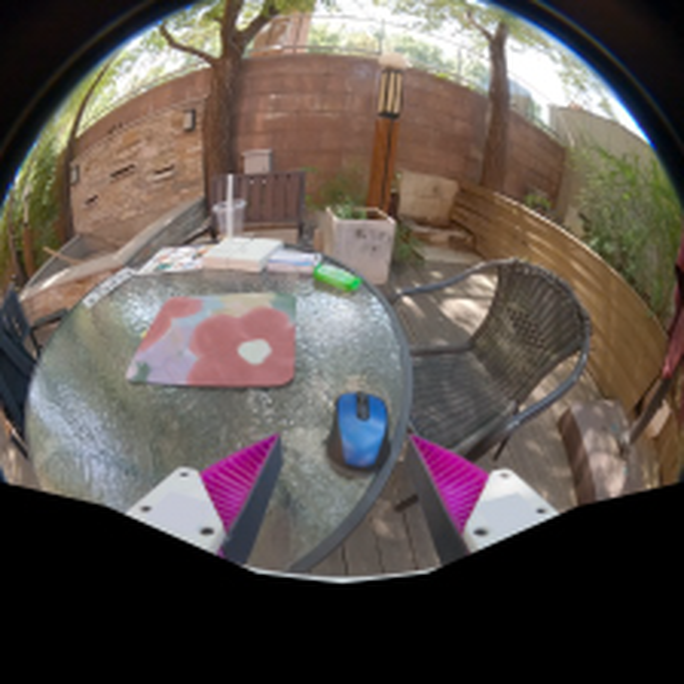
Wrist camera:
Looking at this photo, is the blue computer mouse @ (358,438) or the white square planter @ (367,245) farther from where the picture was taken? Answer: white square planter
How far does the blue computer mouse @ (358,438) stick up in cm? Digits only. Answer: 3.3
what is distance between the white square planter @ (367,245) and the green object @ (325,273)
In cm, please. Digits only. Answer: 137.7
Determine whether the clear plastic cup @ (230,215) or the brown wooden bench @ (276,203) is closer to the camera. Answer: clear plastic cup
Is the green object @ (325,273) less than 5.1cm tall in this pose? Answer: yep
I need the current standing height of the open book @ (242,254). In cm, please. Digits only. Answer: 2.9
